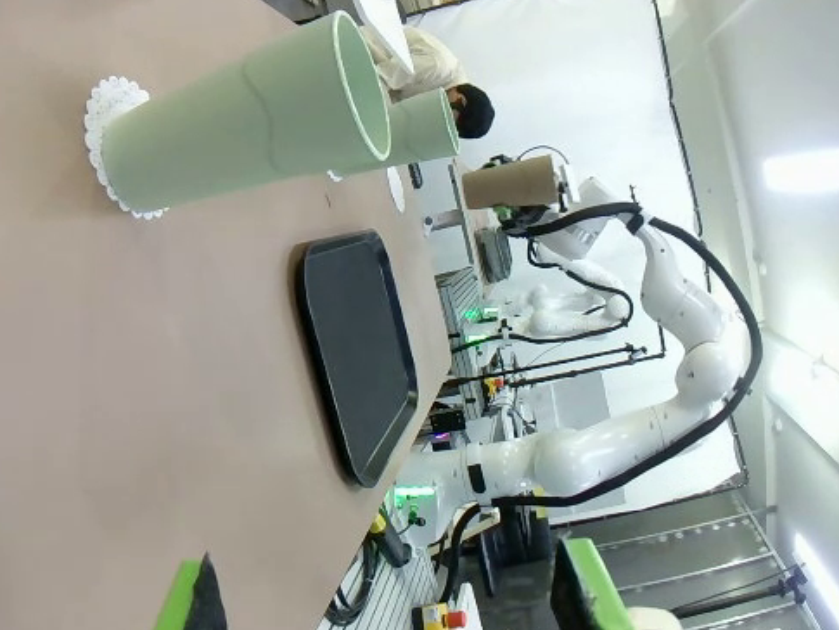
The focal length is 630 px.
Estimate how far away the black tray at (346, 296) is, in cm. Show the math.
Real size ≈ 27.8 cm
Opposite edges: (333, 239), (387, 463)
Size in the image = √((387 - 333)² + (463 - 239)²) = 230 px
Distance = focal length × real size / size in the image = 630 × 27.8 / 230 = 76.1 cm
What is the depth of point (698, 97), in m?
3.652
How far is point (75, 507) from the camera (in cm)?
26.6
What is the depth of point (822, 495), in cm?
327.2
